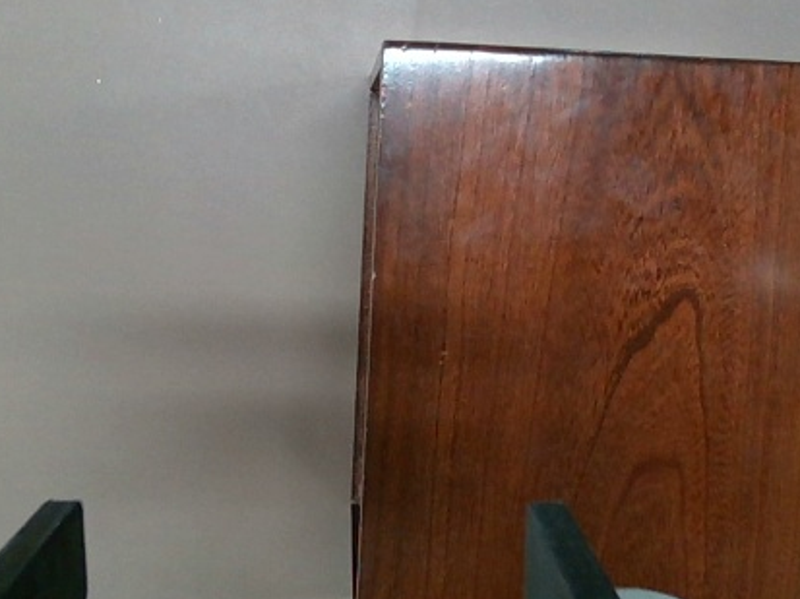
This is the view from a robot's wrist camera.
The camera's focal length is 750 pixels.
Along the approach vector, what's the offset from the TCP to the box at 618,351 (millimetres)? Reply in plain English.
214 mm along the approach axis.
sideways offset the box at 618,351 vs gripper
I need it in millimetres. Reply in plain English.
About 144 mm to the right, I think.
